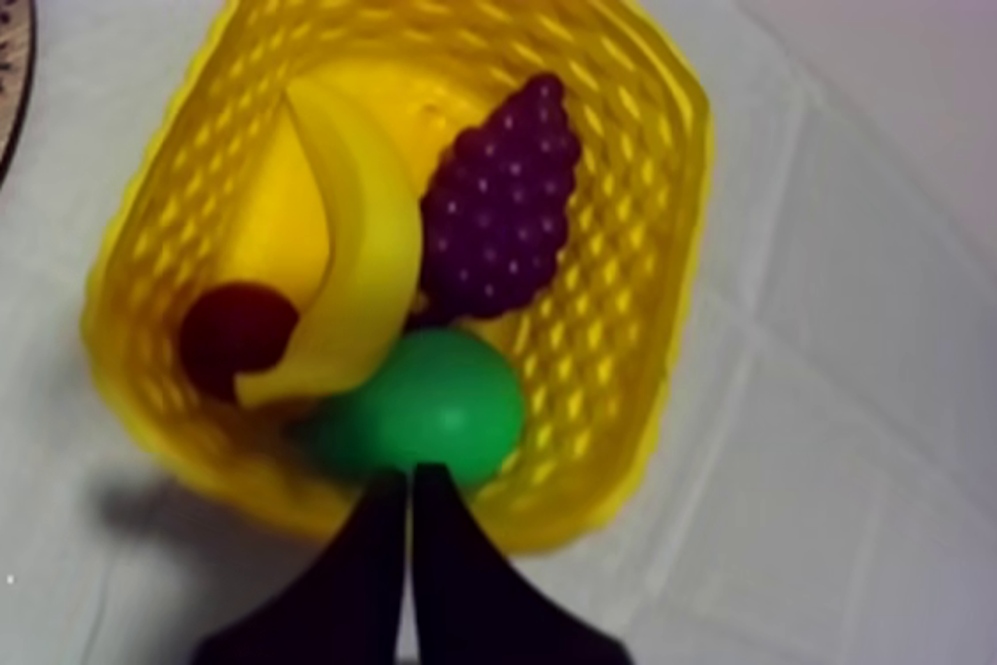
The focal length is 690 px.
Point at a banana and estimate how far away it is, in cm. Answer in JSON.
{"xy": [352, 230], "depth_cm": 26.5}
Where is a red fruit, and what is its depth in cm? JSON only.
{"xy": [234, 336], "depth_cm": 23.6}
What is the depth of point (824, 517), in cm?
35.6
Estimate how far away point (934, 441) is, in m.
0.398
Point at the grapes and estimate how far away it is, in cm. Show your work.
Pixel: (504, 193)
Opposite edges: (426, 191), (566, 213)
Span in the image = √((566 - 426)² + (213 - 191)²) = 142 px
True span ≈ 5.7 cm
Distance = focal length · true span / span in the image = 690 · 5.7 / 142 = 27.7 cm
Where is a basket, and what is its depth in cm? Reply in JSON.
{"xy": [656, 126], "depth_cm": 25.9}
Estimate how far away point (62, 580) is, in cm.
23.8
